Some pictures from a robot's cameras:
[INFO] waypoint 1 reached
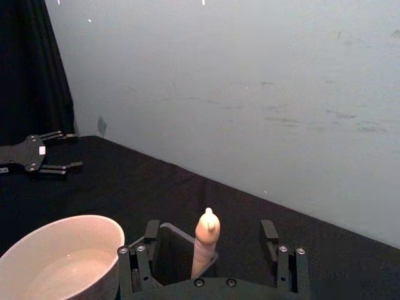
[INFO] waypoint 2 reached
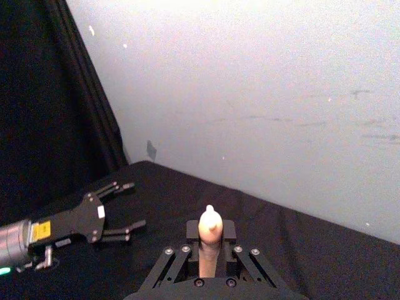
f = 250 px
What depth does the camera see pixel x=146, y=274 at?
approx. 397 millimetres
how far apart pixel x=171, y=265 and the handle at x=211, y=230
approx. 33 millimetres
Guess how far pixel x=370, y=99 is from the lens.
approx. 303 millimetres
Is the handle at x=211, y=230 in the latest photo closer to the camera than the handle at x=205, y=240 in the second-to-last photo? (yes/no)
yes
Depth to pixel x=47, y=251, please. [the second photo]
approx. 312 millimetres
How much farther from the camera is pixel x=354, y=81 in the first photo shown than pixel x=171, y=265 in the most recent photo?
207 millimetres
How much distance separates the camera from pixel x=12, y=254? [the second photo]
approx. 298 millimetres
